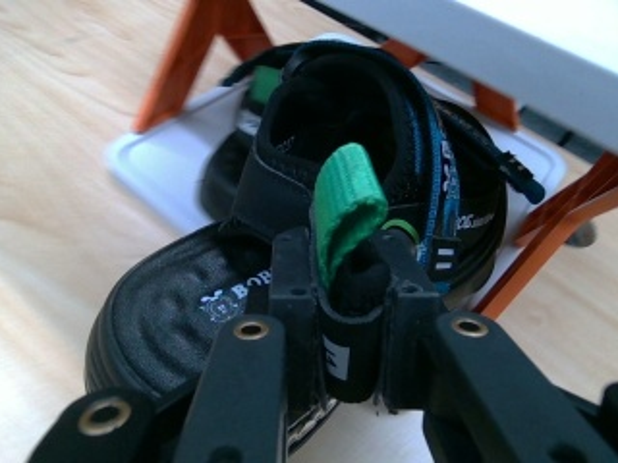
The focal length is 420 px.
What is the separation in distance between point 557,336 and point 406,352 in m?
0.219

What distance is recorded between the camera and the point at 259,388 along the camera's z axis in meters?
0.057

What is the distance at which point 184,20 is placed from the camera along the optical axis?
0.249 m

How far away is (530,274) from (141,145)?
23.8 cm

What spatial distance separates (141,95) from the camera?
0.315 metres

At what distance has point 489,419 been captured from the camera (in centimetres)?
5.2

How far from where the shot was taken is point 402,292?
7.5 cm

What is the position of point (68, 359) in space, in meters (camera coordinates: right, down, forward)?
(-0.114, 0.061, 0.194)

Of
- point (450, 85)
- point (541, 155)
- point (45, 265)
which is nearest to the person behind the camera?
point (45, 265)

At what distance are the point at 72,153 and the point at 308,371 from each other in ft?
0.854

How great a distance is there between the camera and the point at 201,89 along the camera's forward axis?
1.085 feet

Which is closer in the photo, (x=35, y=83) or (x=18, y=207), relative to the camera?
(x=18, y=207)

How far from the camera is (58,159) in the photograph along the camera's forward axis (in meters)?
0.266

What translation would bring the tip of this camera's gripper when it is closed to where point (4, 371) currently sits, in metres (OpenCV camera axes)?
(-0.145, 0.055, 0.074)

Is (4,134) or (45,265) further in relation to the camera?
(4,134)

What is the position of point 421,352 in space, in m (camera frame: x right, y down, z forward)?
(0.020, 0.021, 0.074)

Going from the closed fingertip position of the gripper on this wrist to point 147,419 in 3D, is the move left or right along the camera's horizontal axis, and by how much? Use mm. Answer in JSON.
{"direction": "left", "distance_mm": 28}

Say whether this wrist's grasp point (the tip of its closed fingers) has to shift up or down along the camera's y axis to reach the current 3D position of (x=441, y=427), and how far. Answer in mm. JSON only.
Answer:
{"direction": "down", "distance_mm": 24}

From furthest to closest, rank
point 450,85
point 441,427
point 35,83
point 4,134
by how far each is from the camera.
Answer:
1. point 450,85
2. point 35,83
3. point 4,134
4. point 441,427

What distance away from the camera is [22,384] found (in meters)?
0.185

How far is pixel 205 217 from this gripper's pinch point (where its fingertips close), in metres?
0.150

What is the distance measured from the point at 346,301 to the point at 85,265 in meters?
0.194

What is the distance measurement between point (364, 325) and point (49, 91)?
32.4 centimetres

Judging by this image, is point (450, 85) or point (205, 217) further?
point (450, 85)

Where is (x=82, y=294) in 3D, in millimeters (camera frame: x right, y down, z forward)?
(-118, 33, 215)

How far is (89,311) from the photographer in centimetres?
21.0
